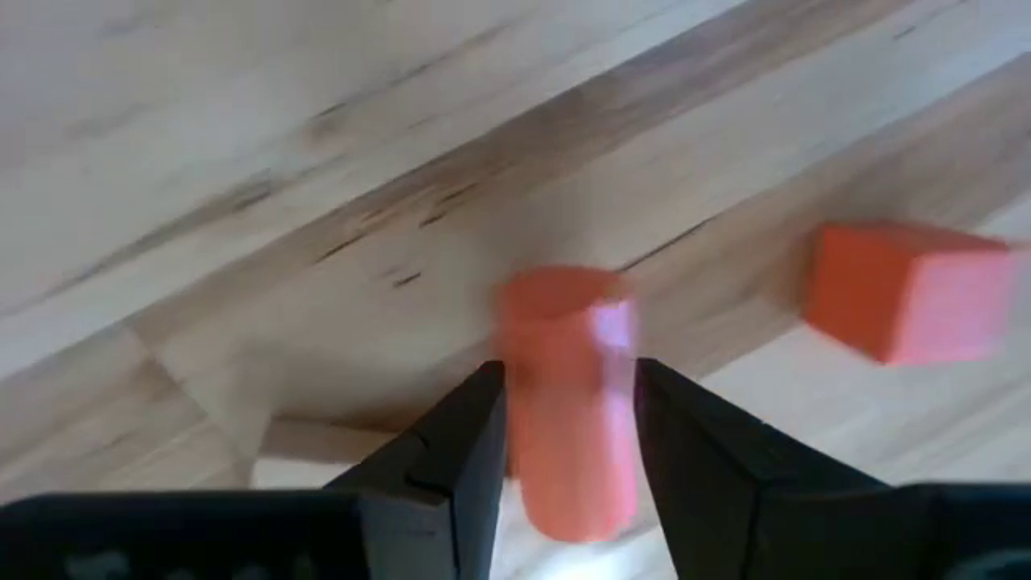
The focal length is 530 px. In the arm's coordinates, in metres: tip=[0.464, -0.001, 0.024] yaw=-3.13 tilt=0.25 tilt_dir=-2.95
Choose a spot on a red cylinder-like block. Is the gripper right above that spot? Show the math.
Red cylinder-like block: at (563, 422)
Spot straight below the gripper: (569, 373)
Gap right in the image: about -0.001 m
Gap up in the image: about -0.012 m
Image right, in the arm's axes = (cos(yaw), sin(yaw)) = (cos(-3.13), sin(-3.13)) = (-1.000, -0.012)
Image up, in the arm's axes = (-sin(yaw), cos(yaw)) = (0.012, -1.000)
Move = gap right * image right + gap up * image up = -0.001 * (-1.000, -0.012) + (-0.012) * (0.012, -1.000) = (0.001, 0.012) m
Goal = tip + move = (0.464, -0.001) + (0.001, 0.012) = (0.465, 0.011) m
Distance to move = sqrt(0.001^2 + 0.012^2) = 0.012 m
Lined up (within 0.02 m)? 0.012 < 0.02, so yes
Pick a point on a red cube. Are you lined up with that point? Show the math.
Red cube: at (906, 290)
Spot straight below the gripper: (569, 373)
Gap right in the image: about 0.088 m
Gap up in the image: about 0.012 m
Image right, in the arm's axes = (cos(yaw), sin(yaw)) = (cos(-3.13), sin(-3.13)) = (-1.000, -0.012)
Image up, in the arm's axes = (-sin(yaw), cos(yaw)) = (0.012, -1.000)
Move = gap right * image right + gap up * image up = 0.088 * (-1.000, -0.012) + 0.012 * (0.012, -1.000) = (-0.088, -0.013) m
Goal = tip + move = (0.464, -0.001) + (-0.088, -0.013) = (0.376, -0.014) m
Distance to move = sqrt((-0.088)^2 + (-0.013)^2) = 0.089 m
Lined up (within 0.02 m)? 0.089 >= 0.02, so no
